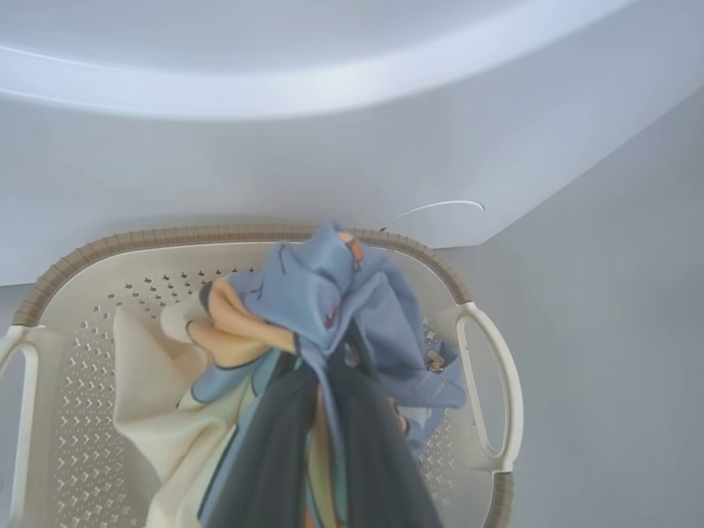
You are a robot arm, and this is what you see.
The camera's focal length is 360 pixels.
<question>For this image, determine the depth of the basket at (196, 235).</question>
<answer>The depth is 0.225 m.</answer>
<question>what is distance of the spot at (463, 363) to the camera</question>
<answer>0.252 m, roughly.</answer>
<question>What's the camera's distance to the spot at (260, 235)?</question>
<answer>Maybe 0.241 m.</answer>
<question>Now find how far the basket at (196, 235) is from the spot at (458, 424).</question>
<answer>About 0.213 m, straight-line.</answer>
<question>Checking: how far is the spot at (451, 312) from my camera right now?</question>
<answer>The camera is 0.253 m from the spot at (451, 312).</answer>
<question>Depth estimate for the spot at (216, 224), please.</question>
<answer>Close to 0.237 m.</answer>
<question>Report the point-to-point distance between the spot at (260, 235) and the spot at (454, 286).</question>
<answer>It comes to 0.135 m.</answer>
